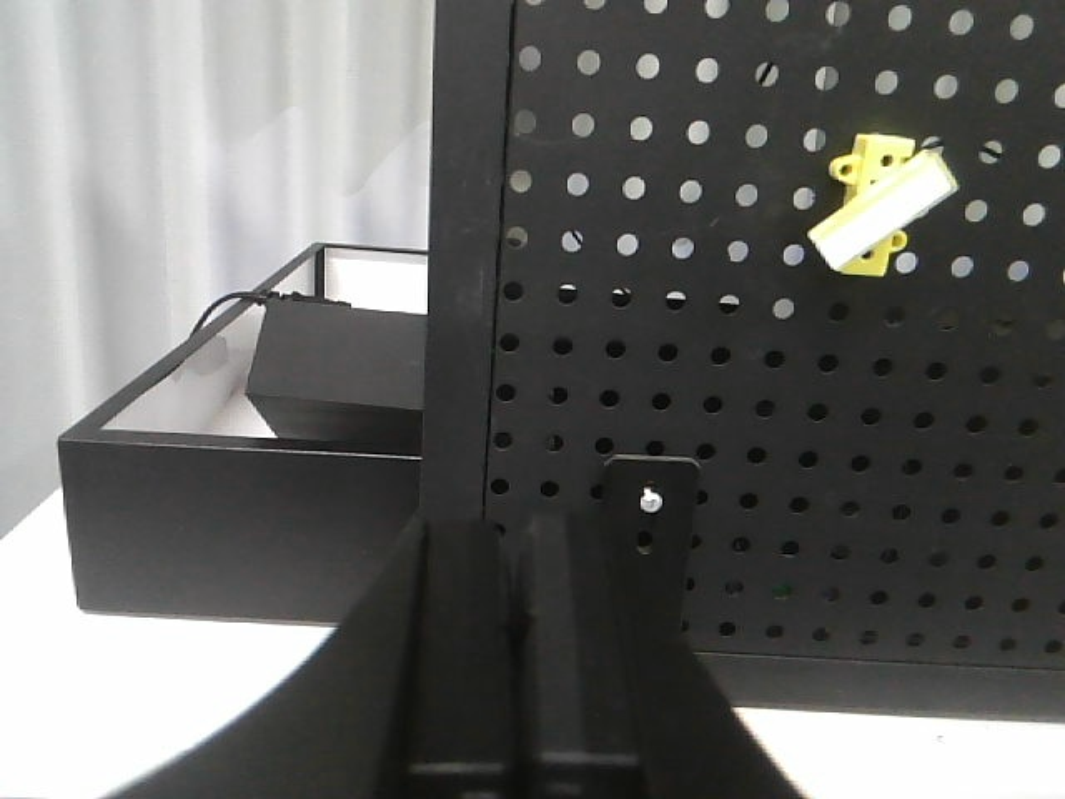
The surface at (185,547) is 3 cm above the work surface.
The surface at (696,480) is 9 cm above the work surface.
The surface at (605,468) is 9 cm above the work surface.
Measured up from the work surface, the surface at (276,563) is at 3 cm.
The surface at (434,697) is 16 cm above the work surface.
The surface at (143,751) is 0 cm above the work surface.
